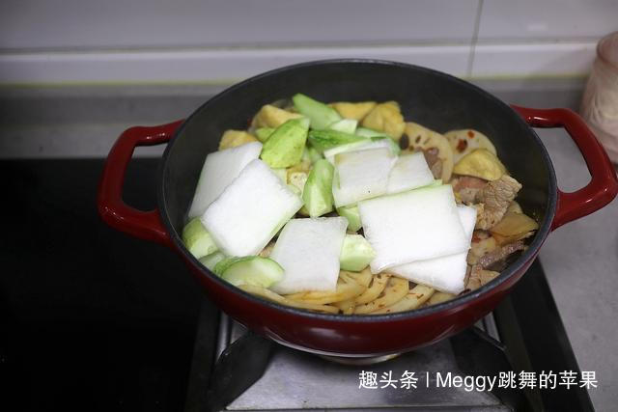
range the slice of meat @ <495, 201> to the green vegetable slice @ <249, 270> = 18.4 cm.
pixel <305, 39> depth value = 82.9 cm.
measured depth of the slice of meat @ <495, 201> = 67.2 cm.
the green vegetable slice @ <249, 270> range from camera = 61.0 cm.
